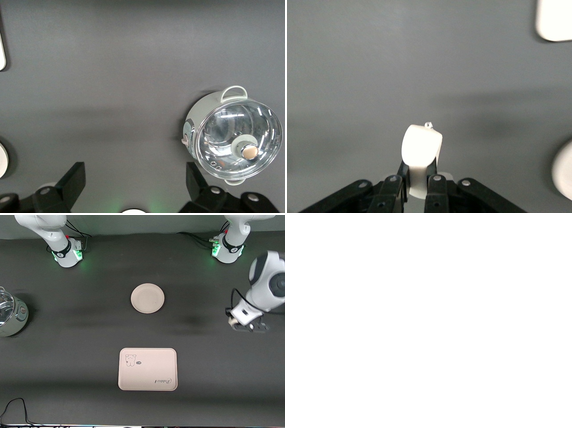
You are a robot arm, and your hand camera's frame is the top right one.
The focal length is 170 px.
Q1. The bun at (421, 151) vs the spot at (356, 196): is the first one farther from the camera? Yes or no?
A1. yes

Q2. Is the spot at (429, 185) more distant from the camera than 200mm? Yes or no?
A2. no

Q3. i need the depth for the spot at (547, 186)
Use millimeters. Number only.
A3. 449

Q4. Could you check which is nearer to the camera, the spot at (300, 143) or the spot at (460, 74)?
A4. spot at (460, 74)

